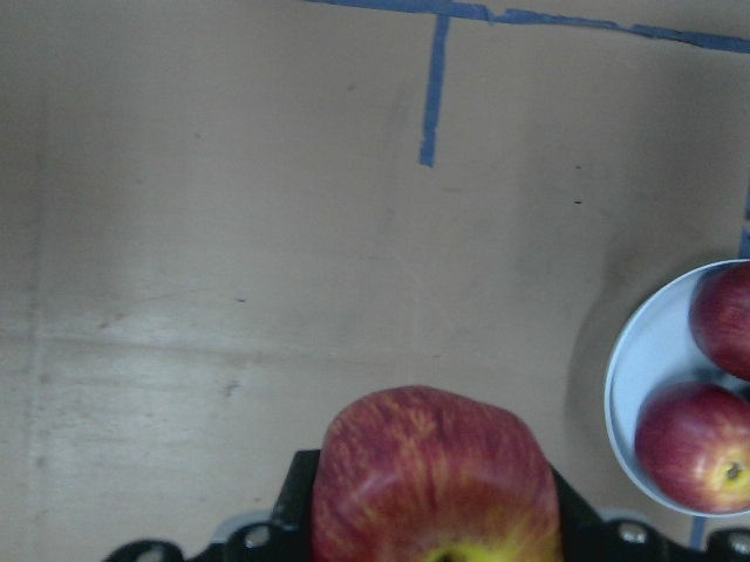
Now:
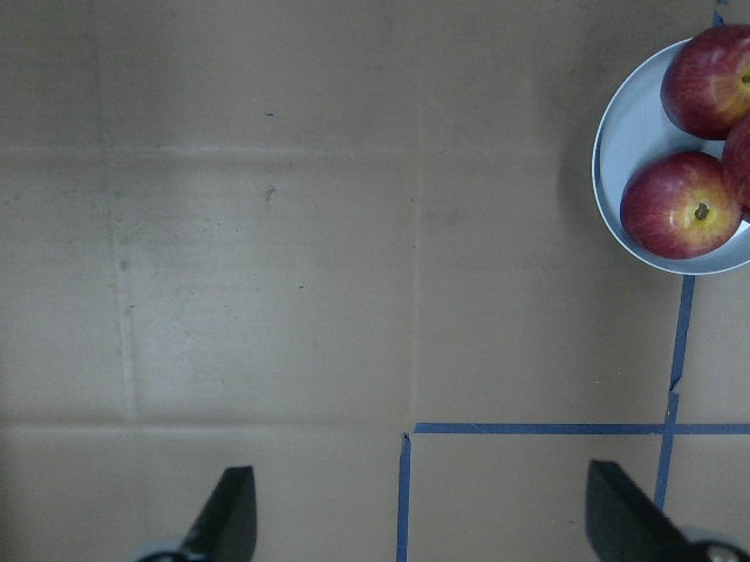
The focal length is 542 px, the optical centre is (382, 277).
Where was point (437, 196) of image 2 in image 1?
hidden
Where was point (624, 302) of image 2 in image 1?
hidden
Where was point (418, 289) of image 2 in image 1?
hidden
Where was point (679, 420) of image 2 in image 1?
out of view
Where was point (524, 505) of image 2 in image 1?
out of view
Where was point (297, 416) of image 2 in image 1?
out of view
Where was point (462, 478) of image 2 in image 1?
out of view
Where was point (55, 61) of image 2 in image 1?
out of view
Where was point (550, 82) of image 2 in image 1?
[563, 289]
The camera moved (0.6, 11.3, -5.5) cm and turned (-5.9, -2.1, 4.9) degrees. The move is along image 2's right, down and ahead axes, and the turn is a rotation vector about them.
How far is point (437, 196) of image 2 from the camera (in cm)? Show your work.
Match in image 1: hidden, so can't triangulate
Estimated depth ≈ 44.4 cm
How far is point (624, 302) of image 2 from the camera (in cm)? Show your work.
Match in image 1: hidden, so can't triangulate
Estimated depth ≈ 46.4 cm
